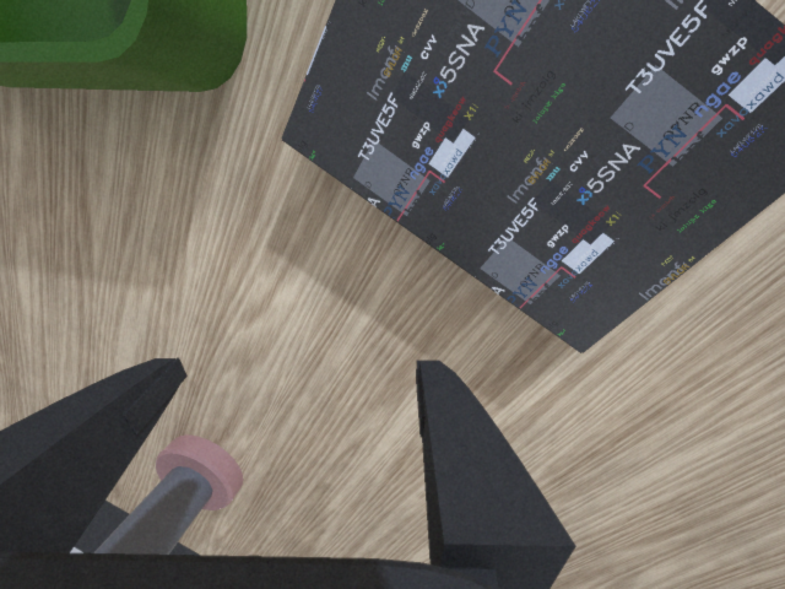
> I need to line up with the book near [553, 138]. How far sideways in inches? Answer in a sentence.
Centering the tool tip on the book near [553, 138] calls for a sideways translation of 4.2 inches right.
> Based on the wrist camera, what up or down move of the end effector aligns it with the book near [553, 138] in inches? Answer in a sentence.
In the gripper's frame, the book near [553, 138]'s up/down displacement from the approach line is 3.4 inches up.
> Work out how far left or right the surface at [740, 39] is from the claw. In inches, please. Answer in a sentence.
I need to move sideways to line up with the surface at [740, 39], and the move is 6.4 inches right.
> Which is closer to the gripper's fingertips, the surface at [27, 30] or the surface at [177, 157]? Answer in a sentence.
Of the two candidates, the surface at [27, 30] and the surface at [177, 157], the one nearest the TCP is the surface at [177, 157].
